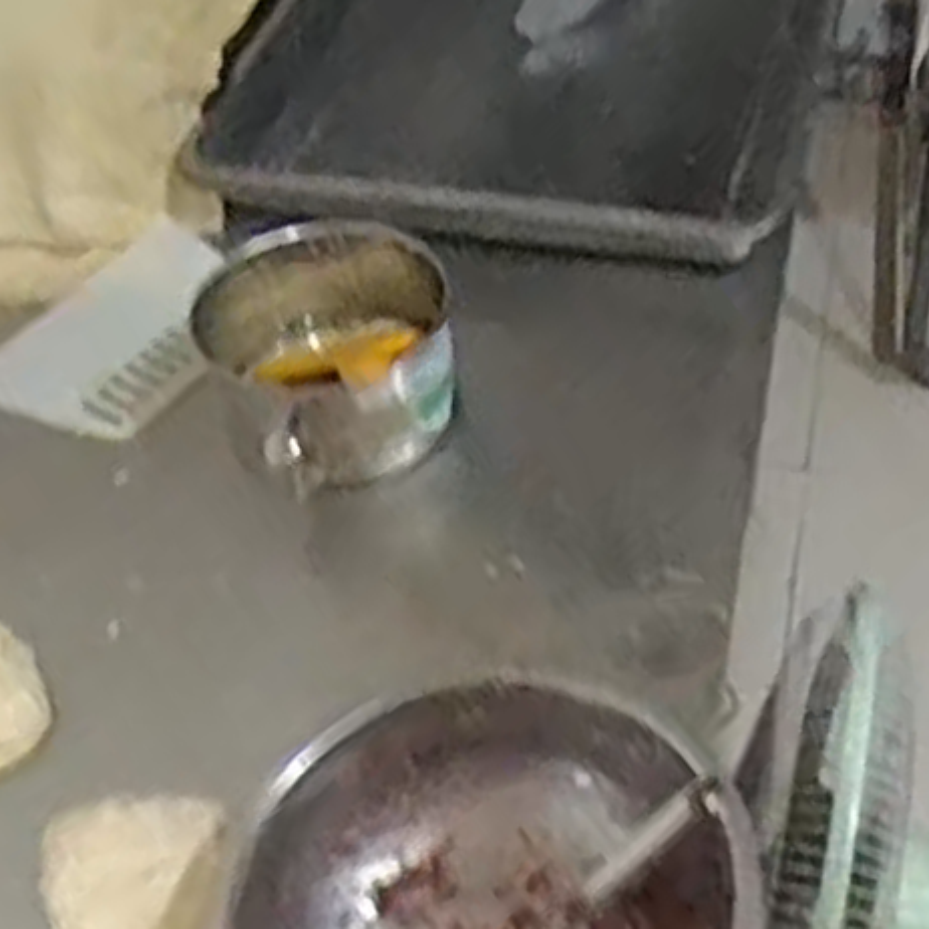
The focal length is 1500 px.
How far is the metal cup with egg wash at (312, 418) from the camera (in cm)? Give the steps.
Opposite edges: (322, 220), (322, 489)
Actual size ≈ 14.1 cm
Apparent size = 489 - 220 = 269 px
Distance from the camera = focal length · actual size / apparent size = 1500 · 14.1 / 269 = 78.6 cm
